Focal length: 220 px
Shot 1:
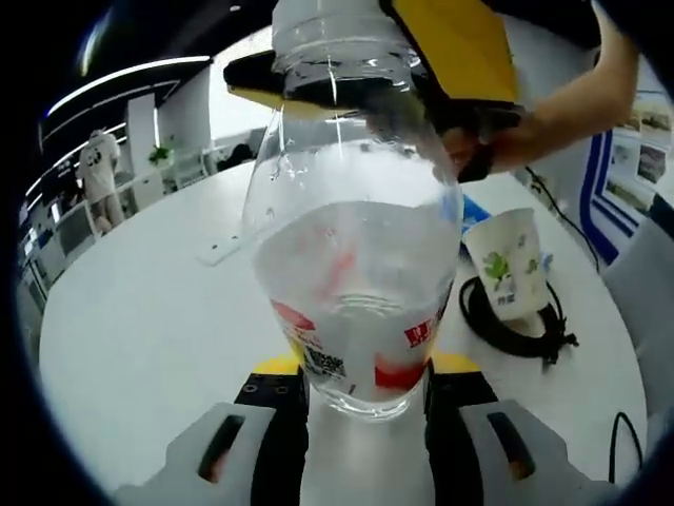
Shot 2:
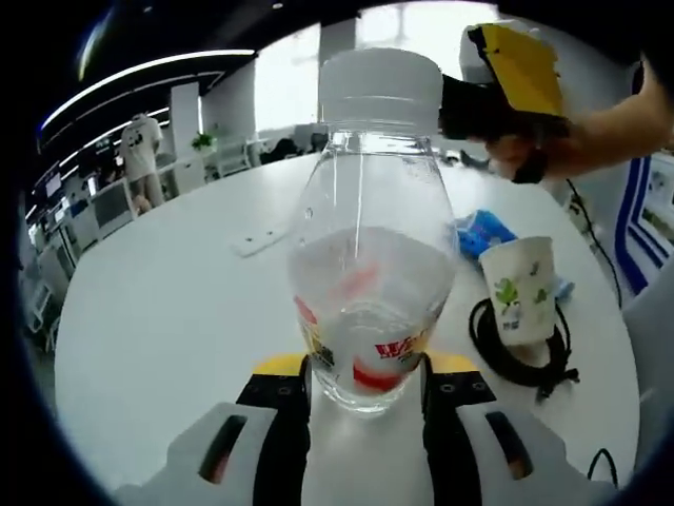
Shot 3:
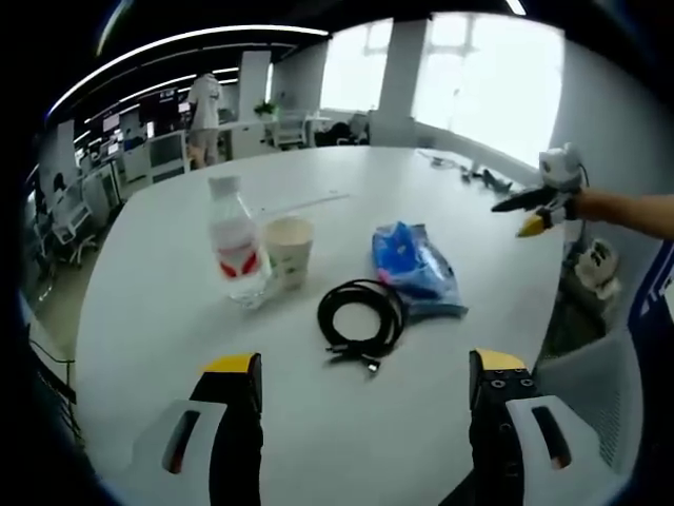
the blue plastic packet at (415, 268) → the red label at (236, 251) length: 23.2 centimetres
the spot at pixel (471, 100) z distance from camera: 172.3 centimetres
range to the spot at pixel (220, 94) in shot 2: 325.7 centimetres
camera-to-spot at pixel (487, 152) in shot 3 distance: 185.9 centimetres
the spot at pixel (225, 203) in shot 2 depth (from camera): 45.5 centimetres
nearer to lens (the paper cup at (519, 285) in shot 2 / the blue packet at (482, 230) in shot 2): the paper cup
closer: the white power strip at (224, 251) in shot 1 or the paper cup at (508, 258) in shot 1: the paper cup
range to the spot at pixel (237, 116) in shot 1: 265.2 centimetres
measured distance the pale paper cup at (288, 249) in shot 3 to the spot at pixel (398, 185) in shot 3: 55.8 centimetres
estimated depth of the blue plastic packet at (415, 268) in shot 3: 30.9 centimetres
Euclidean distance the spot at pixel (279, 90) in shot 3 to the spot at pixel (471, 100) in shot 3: 452.6 centimetres
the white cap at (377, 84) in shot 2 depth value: 5.0 centimetres
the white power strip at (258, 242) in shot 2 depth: 30.8 centimetres
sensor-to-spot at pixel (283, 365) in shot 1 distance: 9.1 centimetres
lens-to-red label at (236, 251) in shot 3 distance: 21.1 centimetres
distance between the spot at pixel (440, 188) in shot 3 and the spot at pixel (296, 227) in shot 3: 64.9 centimetres
